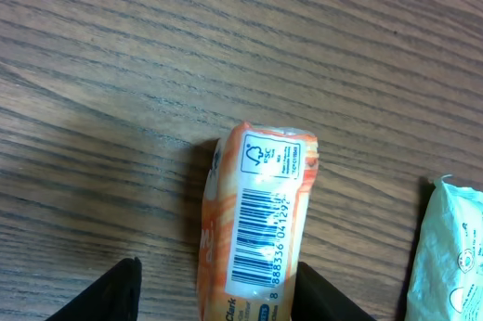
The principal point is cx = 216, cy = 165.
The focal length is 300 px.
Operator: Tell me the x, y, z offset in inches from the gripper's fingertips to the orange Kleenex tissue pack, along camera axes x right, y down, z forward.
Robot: (0.5, -1.3, -0.5)
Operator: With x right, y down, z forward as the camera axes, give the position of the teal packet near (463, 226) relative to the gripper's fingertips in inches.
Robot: (5.1, -0.1, 2.3)
